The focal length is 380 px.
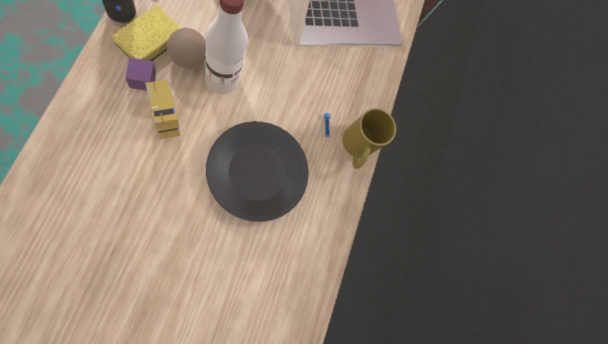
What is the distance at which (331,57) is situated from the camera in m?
0.759

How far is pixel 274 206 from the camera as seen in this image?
0.653 m

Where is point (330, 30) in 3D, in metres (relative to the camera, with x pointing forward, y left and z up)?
(0.758, -0.053, 0.280)

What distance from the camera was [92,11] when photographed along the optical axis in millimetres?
1584

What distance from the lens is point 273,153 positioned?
0.681 metres

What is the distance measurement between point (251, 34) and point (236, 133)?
0.205 metres

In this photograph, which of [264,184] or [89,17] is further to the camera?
[89,17]

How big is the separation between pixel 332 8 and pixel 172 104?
1.283 feet

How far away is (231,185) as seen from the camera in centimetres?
65.0

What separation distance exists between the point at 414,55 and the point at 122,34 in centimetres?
114.6

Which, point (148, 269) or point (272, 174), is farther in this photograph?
point (272, 174)

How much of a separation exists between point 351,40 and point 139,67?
400 mm

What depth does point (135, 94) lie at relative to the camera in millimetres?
645

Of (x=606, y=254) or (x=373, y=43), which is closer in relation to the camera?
(x=606, y=254)

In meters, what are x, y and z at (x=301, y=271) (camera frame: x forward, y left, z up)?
(0.653, 0.004, -0.169)

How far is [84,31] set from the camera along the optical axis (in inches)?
61.39

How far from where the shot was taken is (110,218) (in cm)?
59.5
